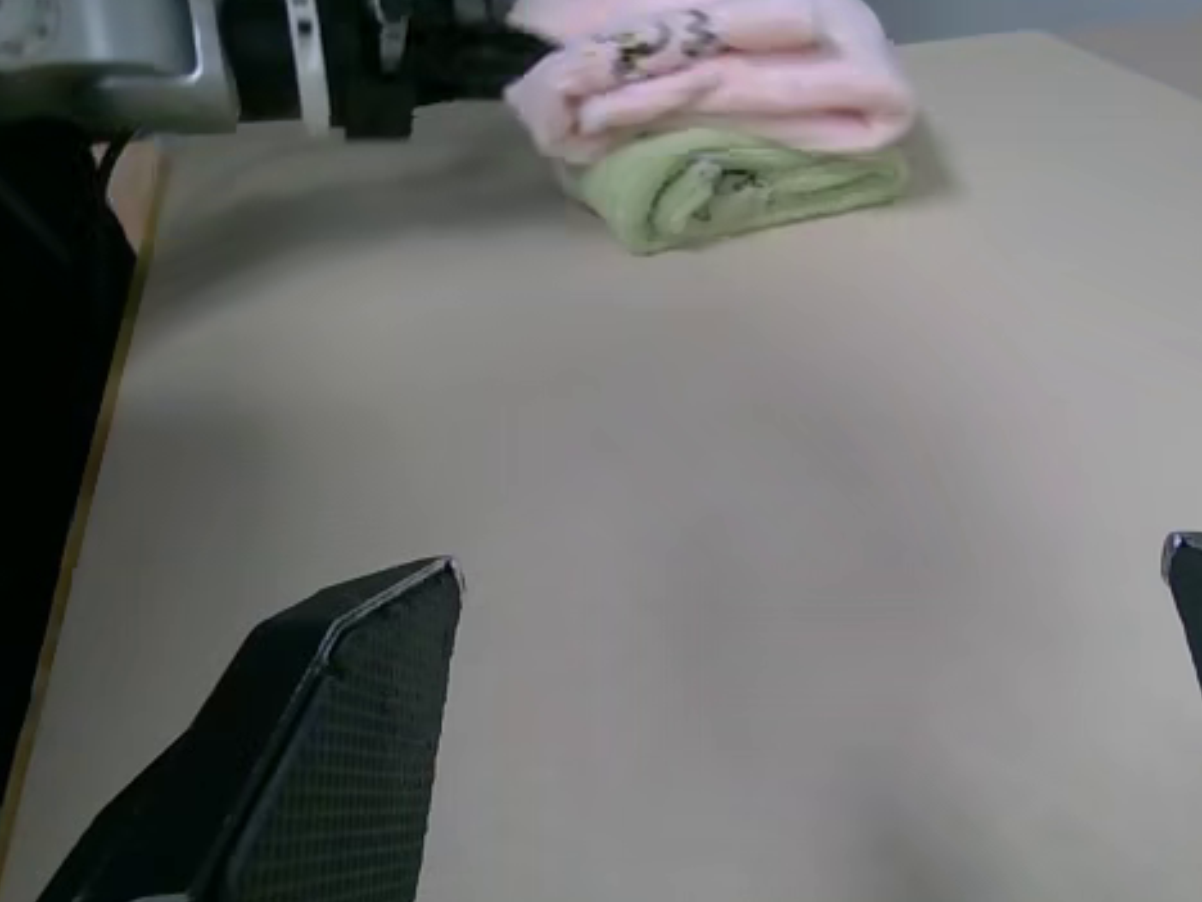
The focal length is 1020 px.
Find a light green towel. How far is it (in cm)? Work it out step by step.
Pixel: (669, 191)
Endpoints: (727, 133), (747, 228)
Span in the image = √((747 - 727)² + (228 - 133)²) = 97 px
Physical span ≈ 4.4 cm
Distance = focal length × physical span / span in the image = 1020 × 4.4 / 97 = 46.3 cm
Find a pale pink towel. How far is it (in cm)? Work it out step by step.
Pixel: (674, 32)
Endpoints: (559, 49), (885, 37)
Span in the image = √((885 - 559)² + (49 - 37)²) = 326 px
Physical span ≈ 14.9 cm
Distance = focal length × physical span / span in the image = 1020 × 14.9 / 326 = 46.6 cm
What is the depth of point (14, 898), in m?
0.220
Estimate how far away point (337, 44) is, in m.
0.408
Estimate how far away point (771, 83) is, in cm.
44.4
